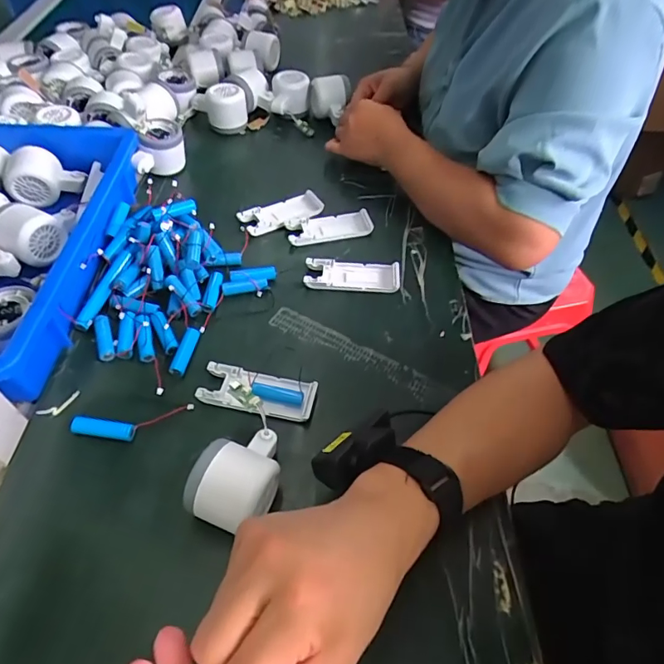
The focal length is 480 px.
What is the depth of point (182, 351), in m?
0.45
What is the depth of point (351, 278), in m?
0.52
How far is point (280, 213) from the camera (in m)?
0.58
